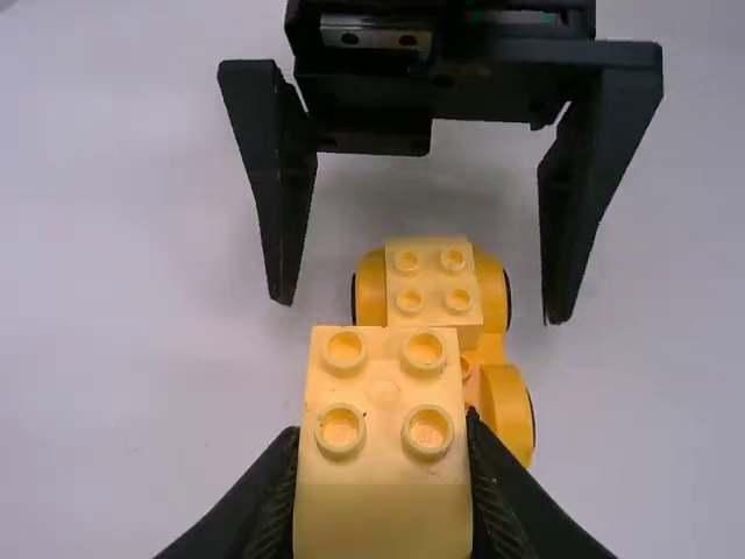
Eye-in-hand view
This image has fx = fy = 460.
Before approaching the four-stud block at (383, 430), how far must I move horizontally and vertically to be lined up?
0.0 cm left, then 0.9 cm up
